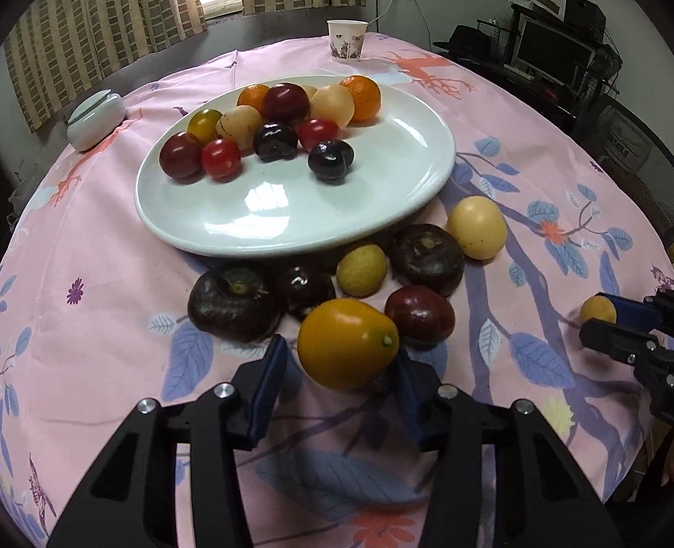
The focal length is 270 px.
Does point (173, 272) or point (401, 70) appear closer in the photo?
point (173, 272)

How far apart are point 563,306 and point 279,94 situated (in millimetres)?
262

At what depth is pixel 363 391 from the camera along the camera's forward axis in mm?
113

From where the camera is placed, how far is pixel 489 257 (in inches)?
5.54

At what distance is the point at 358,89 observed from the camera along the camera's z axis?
19.5cm

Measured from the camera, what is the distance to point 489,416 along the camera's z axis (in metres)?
0.067

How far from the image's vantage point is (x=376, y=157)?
0.196 metres

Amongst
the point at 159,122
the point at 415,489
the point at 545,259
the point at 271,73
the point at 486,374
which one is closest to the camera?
the point at 415,489

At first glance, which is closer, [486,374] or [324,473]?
[324,473]

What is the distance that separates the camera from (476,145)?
214 mm

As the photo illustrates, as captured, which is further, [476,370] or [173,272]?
[173,272]

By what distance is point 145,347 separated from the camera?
0.125m

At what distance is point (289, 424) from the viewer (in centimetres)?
10.5

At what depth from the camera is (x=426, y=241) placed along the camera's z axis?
136mm

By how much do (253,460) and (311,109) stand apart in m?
0.242

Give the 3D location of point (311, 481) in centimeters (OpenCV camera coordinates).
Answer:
(-1.1, 8.9, 9.0)

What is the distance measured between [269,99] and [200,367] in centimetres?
20.1

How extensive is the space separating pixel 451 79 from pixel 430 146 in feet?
0.850

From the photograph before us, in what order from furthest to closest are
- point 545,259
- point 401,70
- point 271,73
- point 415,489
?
point 271,73
point 401,70
point 545,259
point 415,489

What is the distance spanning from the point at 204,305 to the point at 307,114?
0.575 feet

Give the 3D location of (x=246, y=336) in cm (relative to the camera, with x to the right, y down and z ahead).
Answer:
(-4.0, 2.8, 11.3)

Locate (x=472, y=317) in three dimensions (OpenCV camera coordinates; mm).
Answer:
(74, 24, 133)

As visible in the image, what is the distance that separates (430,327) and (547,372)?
8.6 cm
